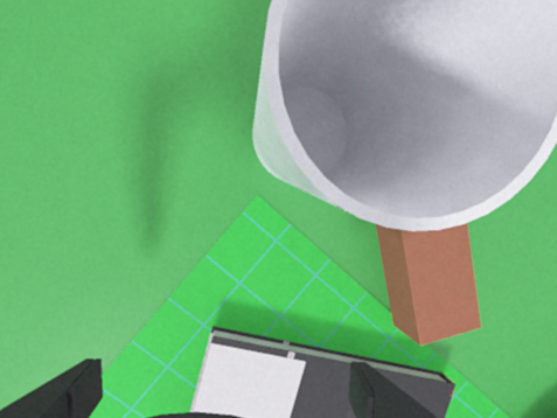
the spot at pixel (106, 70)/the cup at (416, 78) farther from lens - the spot at pixel (106, 70)
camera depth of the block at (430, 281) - 0.18 metres
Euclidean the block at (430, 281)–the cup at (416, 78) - 0.10 metres
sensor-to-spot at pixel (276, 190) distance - 0.19 metres
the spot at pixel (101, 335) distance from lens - 0.18 metres
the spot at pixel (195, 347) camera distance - 0.19 metres
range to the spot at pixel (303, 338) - 0.20 metres
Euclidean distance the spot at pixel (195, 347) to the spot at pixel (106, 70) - 0.15 metres
